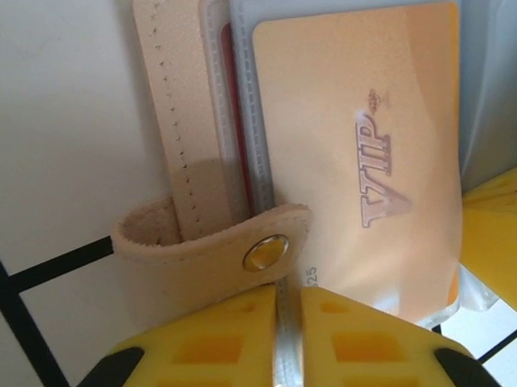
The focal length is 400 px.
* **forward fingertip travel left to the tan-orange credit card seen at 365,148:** 1.4 centimeters
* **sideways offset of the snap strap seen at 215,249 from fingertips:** 1.3 centimeters left
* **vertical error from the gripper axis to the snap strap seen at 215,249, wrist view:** 2.6 centimeters up
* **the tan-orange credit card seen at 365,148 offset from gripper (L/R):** 1.7 centimeters right
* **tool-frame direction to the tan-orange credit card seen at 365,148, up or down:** up
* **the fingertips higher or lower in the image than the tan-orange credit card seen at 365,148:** lower
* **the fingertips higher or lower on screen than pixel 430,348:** higher
